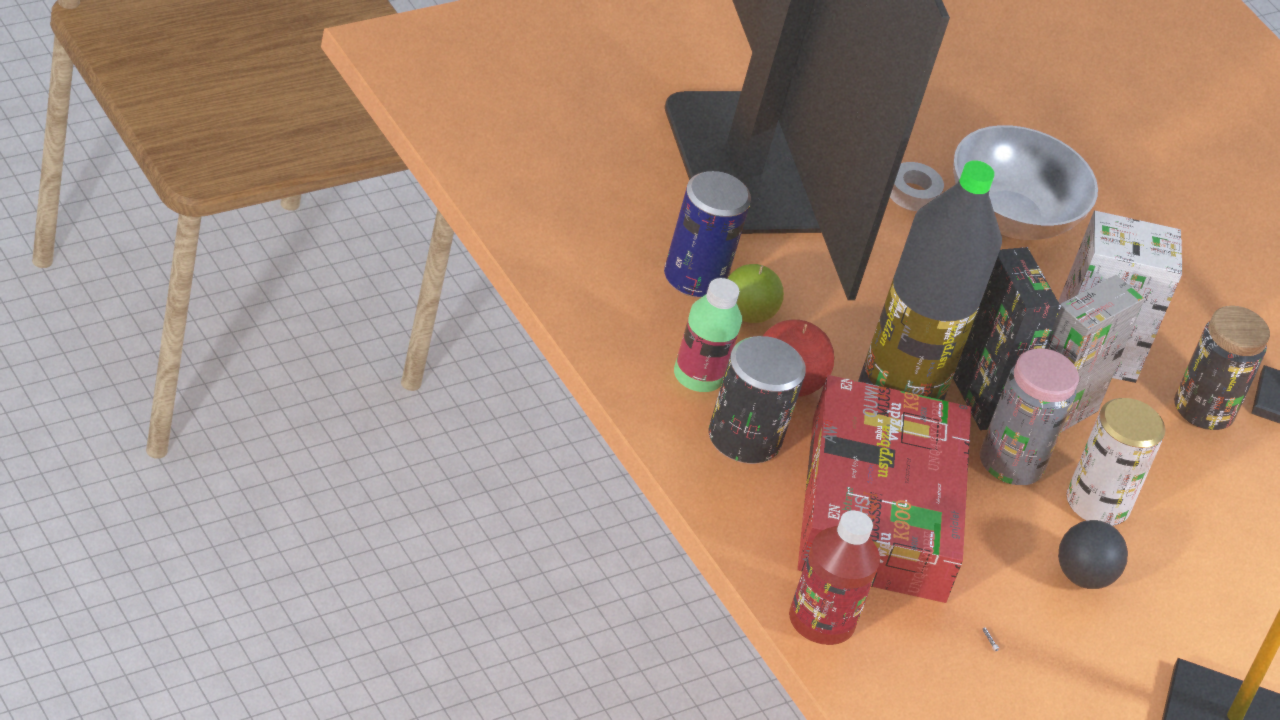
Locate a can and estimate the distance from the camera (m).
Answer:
(756,399), 3.203 m

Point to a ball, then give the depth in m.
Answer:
[1093,554], 3.193 m

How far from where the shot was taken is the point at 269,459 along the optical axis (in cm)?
443.3

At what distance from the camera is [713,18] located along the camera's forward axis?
376.1 centimetres

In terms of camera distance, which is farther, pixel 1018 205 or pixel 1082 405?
pixel 1018 205

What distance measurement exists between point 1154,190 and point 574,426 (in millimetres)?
1143

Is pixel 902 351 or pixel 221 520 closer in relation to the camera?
pixel 902 351

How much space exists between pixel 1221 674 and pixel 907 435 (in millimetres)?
376

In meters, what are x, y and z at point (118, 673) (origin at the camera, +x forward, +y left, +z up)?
(4.128, 0.643, -0.386)

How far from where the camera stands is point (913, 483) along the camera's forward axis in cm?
320.5

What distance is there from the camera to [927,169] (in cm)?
361.5

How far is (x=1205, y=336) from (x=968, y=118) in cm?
47.1

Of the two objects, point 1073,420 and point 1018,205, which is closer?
point 1073,420

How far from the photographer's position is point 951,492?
10.521 ft

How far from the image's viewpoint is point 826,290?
11.392 ft

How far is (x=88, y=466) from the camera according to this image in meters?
4.361

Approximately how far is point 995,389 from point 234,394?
1.482m

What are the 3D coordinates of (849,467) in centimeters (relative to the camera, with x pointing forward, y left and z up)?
(320.3, -20.0, -10.3)

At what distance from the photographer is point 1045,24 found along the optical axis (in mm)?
3877
